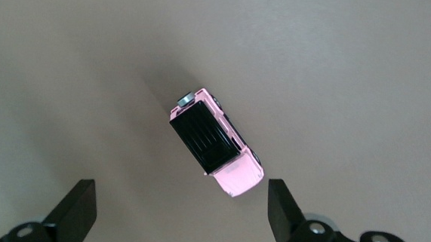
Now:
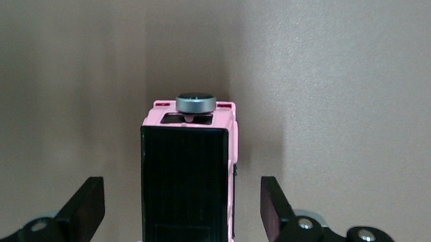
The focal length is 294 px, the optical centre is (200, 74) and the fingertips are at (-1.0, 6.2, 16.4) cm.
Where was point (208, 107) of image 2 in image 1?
[191, 96]
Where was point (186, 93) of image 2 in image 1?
[180, 98]
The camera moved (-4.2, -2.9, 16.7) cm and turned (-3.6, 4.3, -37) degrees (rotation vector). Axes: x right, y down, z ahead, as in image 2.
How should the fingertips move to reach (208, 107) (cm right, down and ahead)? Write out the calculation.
Same point in image 1: (191, 96)
Lens distortion: small
Without the rotation = (191, 96) rotated by (3.6, -4.3, 37) degrees = (165, 62)
Parallax in y = 62 - 107 = -45 px
Pixels from centre = 62 - 74 = -12 px
Depth = (focal length * move down - pixels from centre * move ahead) / parallax = (294 * (-2.9) - (-12) * 16.7) / (-45) = (-852.6 - (-200.4)) / (-45) = -652.2 / (-45) = 14.5 cm
Right of the camera = (x - centre x) * depth / focal length = (208 - 200) * 14.5 / 294 = 0.4 cm
Down from the camera = (y - centre y) * depth / focal length = (107 - 74) * 14.5 / 294 = 1.6 cm
Offset = (right, down, depth) - fingertips = (0.4, 1.6, 14.5) - (-1.0, 6.2, 16.4) = (1.4, -4.6, -1.9) cm
If I closed now, would that point be between the fingertips? no
